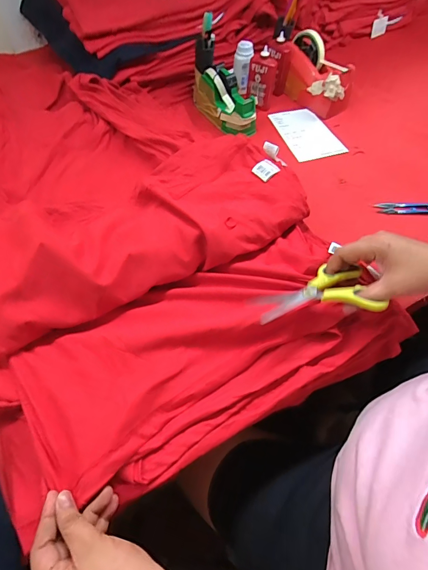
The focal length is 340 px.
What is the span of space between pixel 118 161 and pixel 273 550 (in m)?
0.623

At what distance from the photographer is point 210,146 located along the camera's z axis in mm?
581

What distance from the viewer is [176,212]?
470mm

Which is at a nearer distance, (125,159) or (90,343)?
(90,343)

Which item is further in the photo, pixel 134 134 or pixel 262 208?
pixel 134 134

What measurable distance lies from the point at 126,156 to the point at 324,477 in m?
0.606

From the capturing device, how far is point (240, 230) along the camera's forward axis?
1.579ft

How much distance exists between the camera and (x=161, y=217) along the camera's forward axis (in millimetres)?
472

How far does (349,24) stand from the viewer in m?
0.903

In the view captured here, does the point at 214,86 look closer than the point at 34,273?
No

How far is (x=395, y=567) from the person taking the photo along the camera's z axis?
22.6cm

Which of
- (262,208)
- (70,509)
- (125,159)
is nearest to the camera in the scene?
(70,509)

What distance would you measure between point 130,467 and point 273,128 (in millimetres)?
677

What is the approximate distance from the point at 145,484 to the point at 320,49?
86.1 cm

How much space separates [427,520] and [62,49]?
38.31 inches

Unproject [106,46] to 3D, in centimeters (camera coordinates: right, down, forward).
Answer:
(-21.5, -47.4, 65.4)

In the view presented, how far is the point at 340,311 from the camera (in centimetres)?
43.7

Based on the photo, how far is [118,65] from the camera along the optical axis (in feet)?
2.228

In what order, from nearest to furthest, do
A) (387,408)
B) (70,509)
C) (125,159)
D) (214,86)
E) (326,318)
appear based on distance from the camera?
1. (70,509)
2. (387,408)
3. (326,318)
4. (125,159)
5. (214,86)

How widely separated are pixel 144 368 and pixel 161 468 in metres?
0.111

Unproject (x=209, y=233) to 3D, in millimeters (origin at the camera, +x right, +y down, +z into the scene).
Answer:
(-6, -71, 458)

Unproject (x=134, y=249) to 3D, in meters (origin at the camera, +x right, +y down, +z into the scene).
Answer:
(-0.107, -0.048, 0.445)

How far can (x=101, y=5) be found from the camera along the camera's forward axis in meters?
0.674
